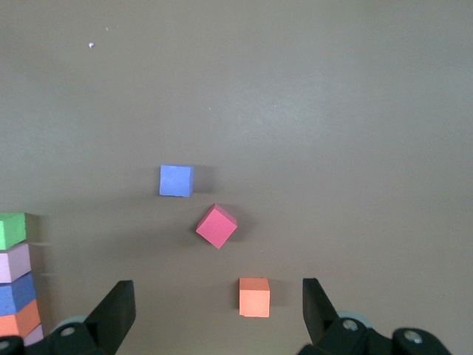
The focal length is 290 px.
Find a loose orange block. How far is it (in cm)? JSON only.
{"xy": [255, 297], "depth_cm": 58.5}
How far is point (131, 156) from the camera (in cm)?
60.3
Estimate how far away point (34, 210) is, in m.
0.612
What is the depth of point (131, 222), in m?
0.619
